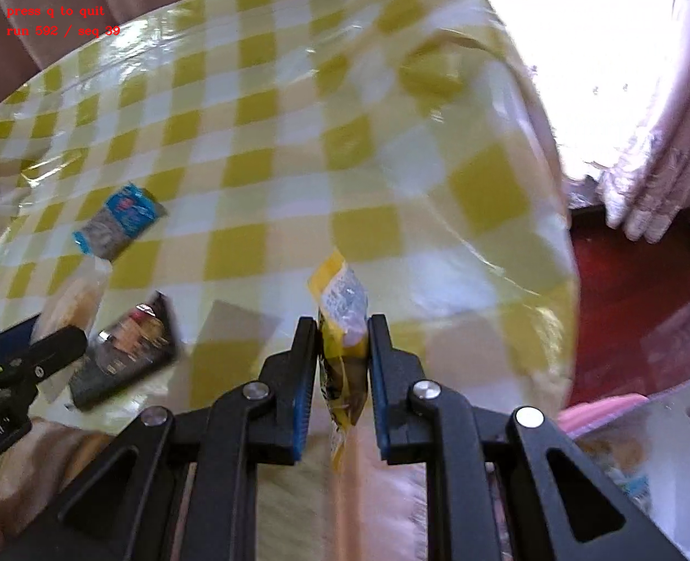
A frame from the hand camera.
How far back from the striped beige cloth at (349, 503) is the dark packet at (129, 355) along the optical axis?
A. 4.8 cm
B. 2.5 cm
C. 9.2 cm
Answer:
C.
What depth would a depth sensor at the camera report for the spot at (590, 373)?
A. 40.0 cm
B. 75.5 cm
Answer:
B.
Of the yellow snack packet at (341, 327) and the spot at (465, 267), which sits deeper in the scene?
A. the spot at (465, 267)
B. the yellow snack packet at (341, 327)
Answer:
A.
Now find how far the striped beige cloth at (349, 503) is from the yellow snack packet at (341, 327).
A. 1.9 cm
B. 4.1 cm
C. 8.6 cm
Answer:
C.
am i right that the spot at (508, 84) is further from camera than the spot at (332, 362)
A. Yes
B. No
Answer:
A.
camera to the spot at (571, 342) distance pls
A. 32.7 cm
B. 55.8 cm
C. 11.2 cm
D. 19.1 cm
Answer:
D.
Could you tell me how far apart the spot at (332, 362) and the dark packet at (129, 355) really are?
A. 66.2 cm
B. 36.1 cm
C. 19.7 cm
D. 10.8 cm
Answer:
C.
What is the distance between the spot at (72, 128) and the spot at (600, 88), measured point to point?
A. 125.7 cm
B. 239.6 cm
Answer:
A.
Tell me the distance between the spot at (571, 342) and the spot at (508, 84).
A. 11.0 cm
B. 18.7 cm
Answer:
B.
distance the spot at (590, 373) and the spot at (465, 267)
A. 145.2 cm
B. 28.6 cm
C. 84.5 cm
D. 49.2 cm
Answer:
C.
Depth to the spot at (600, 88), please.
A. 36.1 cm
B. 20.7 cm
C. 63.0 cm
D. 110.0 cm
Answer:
C.
